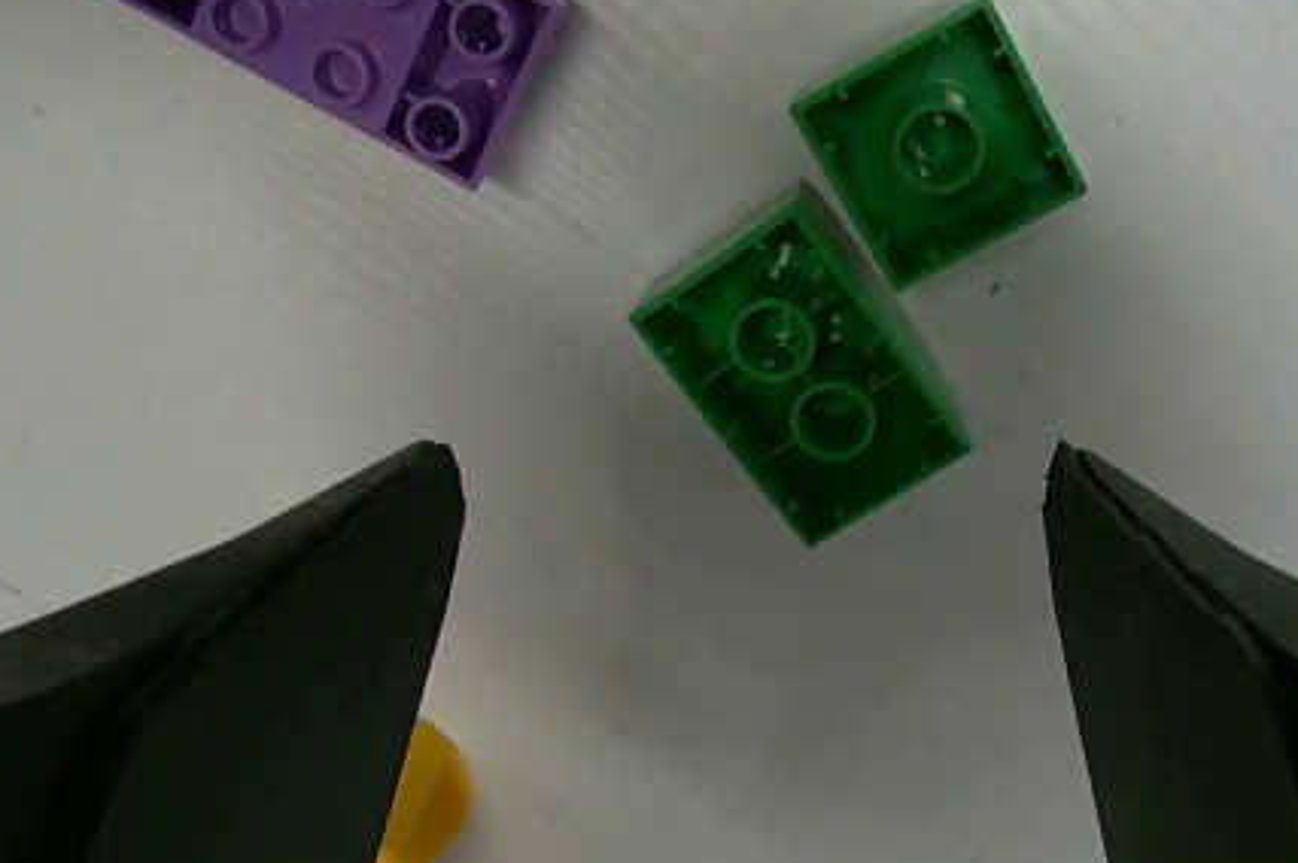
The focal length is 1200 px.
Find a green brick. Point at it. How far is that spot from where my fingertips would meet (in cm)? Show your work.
Where the fingertips would meet: pixel (749, 473), depth ~ 14.9 cm
Green brick: pixel (776, 335), depth ~ 18.3 cm
Ahead = object depth - fingertip depth = 18.3 - 14.9 = 3.4 cm
Right of the fingertips ~ 0.3 cm
Down from the fingertips ~ -1.7 cm
Total distance = sqrt(ahead**2 + right**2 + down**2) = sqrt(3.4**2 + 0.3**2 + (-1.7)**2) = 3.8 cm
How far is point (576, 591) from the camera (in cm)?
22.4
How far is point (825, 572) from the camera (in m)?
0.219
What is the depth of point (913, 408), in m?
0.187
